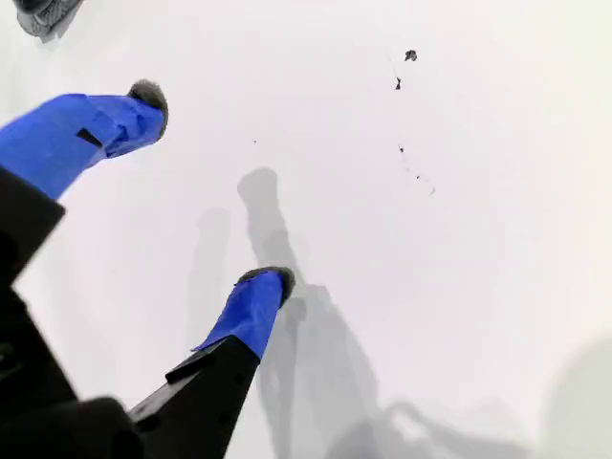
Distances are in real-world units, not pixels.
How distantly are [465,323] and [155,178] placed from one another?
15.9 centimetres

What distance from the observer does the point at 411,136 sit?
0.140 meters

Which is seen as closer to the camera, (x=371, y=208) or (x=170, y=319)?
(x=371, y=208)

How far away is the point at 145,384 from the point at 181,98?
5.45 inches

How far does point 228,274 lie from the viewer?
0.605 ft

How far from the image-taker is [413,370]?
0.138 metres

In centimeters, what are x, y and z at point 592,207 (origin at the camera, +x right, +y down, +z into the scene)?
(7.3, -0.5, 11.3)

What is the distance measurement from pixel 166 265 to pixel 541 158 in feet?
0.535

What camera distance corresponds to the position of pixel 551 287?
117mm

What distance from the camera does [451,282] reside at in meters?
0.132

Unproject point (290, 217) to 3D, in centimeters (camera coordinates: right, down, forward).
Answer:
(-0.7, -0.4, 16.6)

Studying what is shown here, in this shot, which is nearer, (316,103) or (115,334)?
(316,103)

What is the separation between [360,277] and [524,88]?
75 millimetres

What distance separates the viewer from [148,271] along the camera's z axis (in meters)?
0.215

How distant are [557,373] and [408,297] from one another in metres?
0.045

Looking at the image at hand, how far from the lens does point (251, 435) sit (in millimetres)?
174

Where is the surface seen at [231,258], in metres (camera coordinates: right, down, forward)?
(-0.033, 0.013, 0.183)

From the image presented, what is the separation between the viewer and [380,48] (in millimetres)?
147

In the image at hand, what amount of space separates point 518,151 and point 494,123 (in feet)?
0.035

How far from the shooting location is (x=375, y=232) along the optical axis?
146mm

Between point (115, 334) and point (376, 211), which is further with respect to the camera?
point (115, 334)
